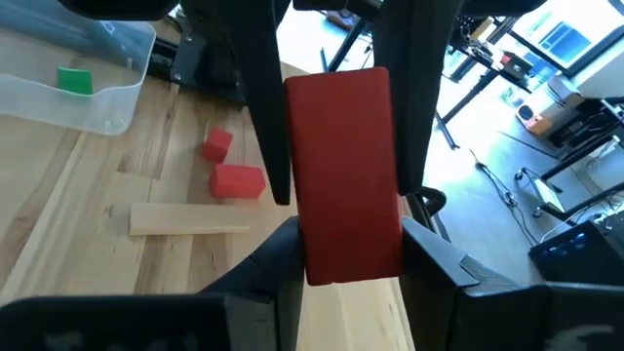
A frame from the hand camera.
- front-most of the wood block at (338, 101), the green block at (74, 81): wood block
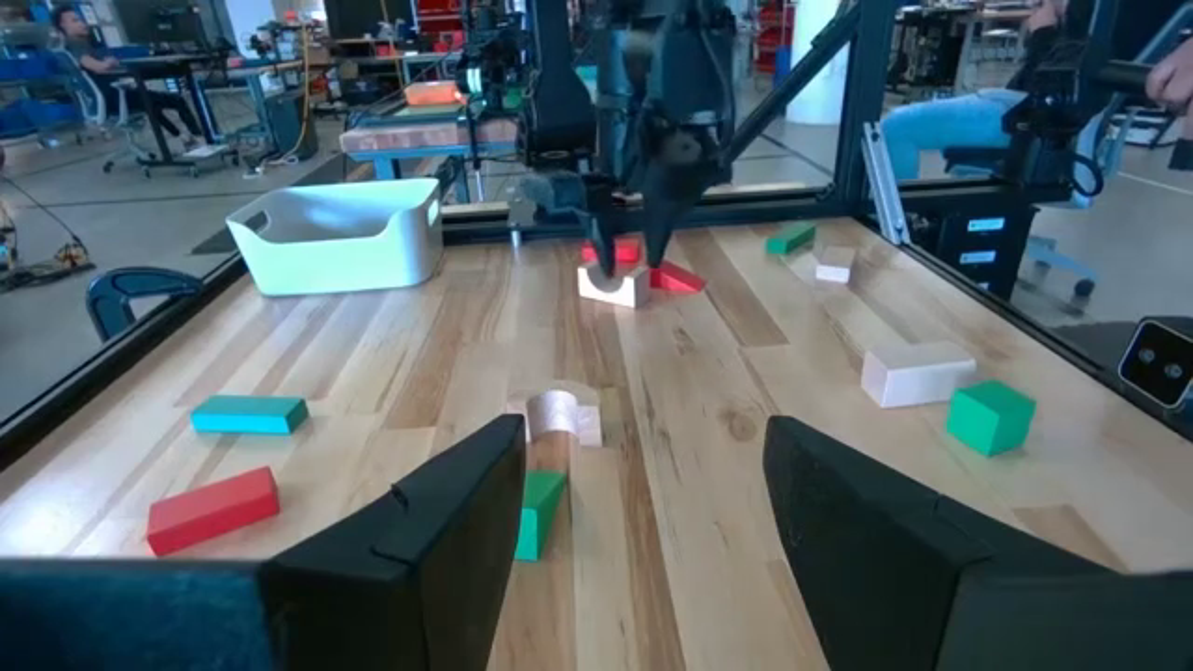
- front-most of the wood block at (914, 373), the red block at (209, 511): red block
